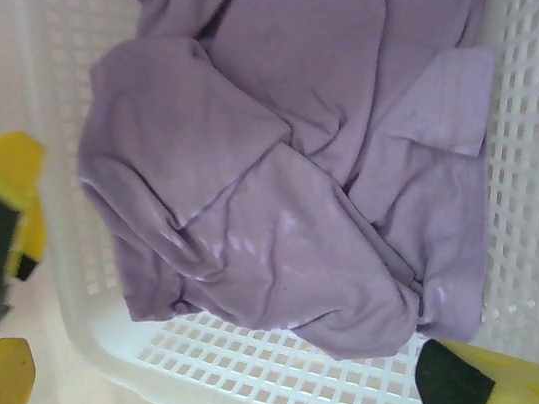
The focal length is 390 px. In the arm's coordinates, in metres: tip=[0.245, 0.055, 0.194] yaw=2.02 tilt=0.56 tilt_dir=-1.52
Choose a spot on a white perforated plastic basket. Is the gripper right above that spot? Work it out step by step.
White perforated plastic basket: pixel (261, 387)
Where the gripper would land: (365, 213)
Gap right in the image ≈ -0.035 m
Gap up in the image ≈ -0.091 m
Image right, in the arm's axes = (cos(yaw), sin(yaw)) = (cos(2.02), sin(2.02)) = (-0.434, 0.901)
Image up, in the arm's axes = (-sin(yaw), cos(yaw)) = (-0.901, -0.434)
Move = gap right × image right + gap up × image up = -0.035 × (-0.434, 0.901) + (-0.091) × (-0.901, -0.434) = (0.097, 0.008) m
New position = tip + move = (0.245, 0.055) + (0.097, 0.008) = (0.342, 0.063) m
Length of the move = √(0.097² + 0.008²) = 0.097 m
Lined up (within 0.02 m)? 0.097 ≥ 0.02, so no
